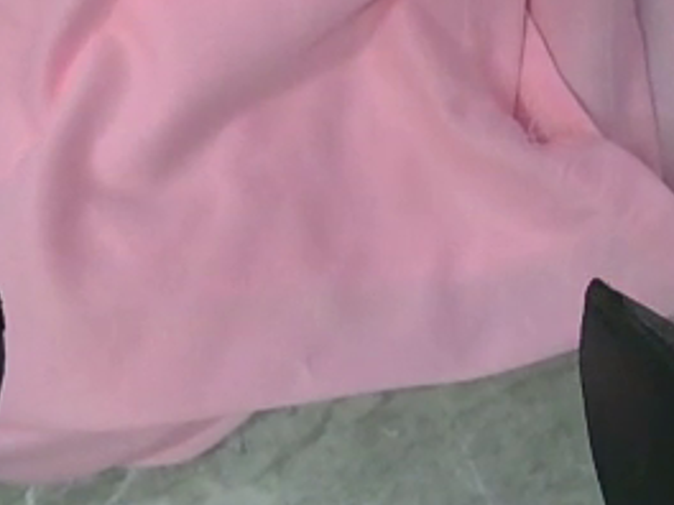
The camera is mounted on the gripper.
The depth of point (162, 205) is 290 mm.
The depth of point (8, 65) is 295 mm.
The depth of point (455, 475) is 314 mm.
